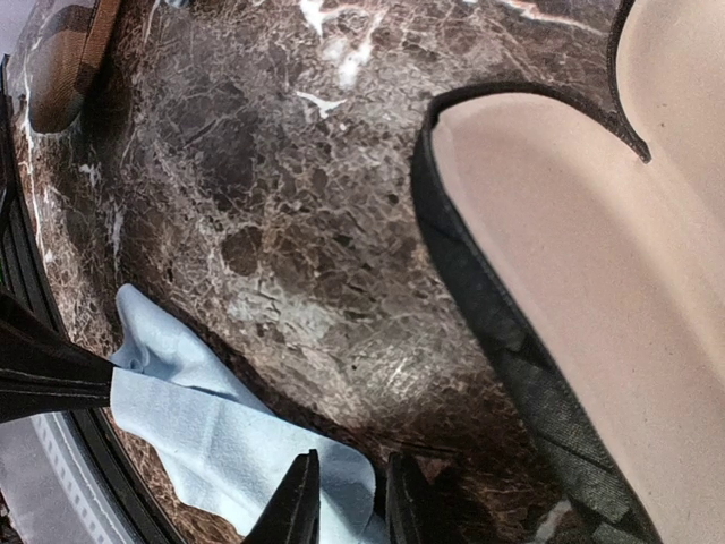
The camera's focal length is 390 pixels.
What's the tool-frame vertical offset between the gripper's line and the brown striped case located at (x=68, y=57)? up 12.4 centimetres
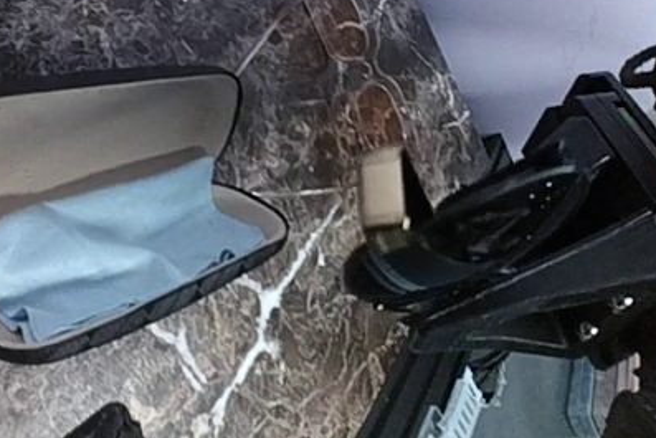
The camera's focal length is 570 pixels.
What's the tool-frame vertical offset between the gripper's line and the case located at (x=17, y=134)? up 1.6 centimetres
